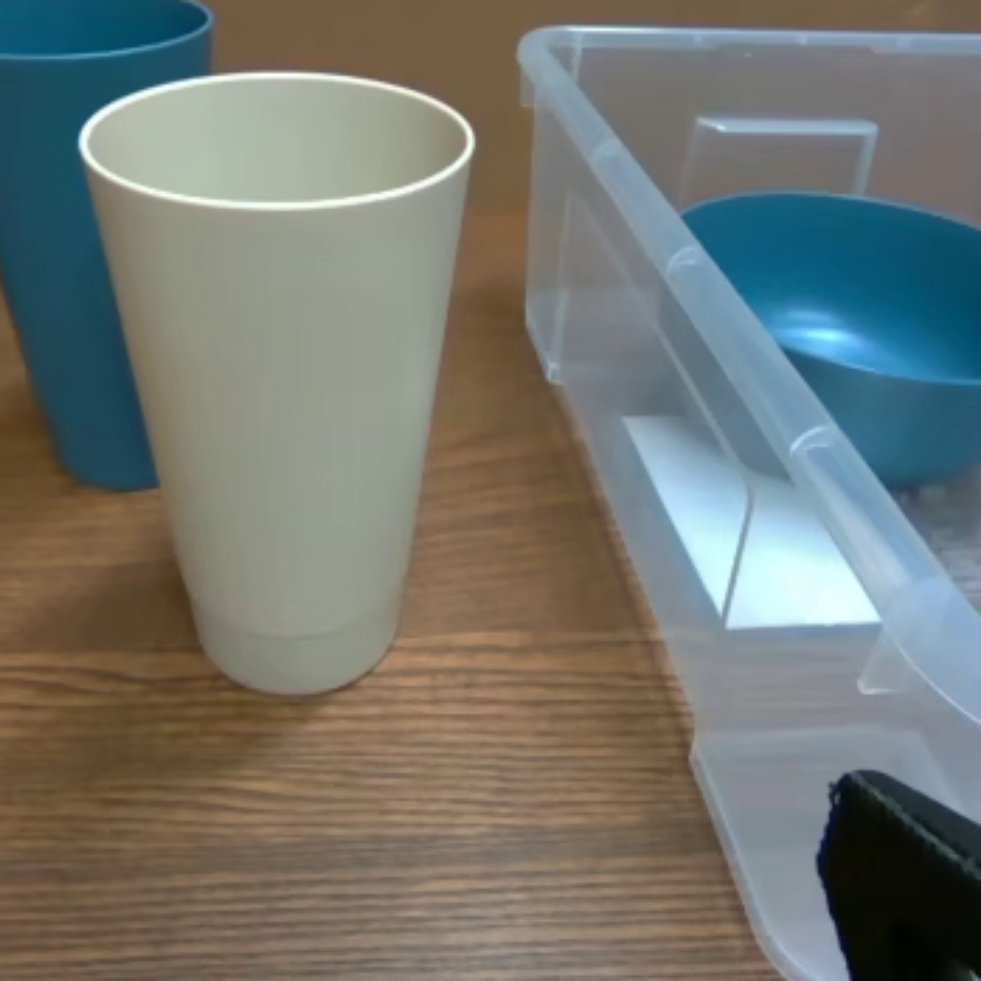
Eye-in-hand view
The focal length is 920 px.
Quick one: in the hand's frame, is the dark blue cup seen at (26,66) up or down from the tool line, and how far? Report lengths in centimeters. up 6.4 cm
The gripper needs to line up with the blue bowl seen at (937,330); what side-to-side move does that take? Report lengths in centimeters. right 25.0 cm
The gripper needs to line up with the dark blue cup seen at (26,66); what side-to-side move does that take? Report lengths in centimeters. left 10.0 cm
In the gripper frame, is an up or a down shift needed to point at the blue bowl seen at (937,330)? down
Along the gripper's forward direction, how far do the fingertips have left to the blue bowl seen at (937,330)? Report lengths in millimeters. approx. 327 mm
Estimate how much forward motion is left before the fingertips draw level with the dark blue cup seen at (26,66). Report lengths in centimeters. approx. 20.7 cm
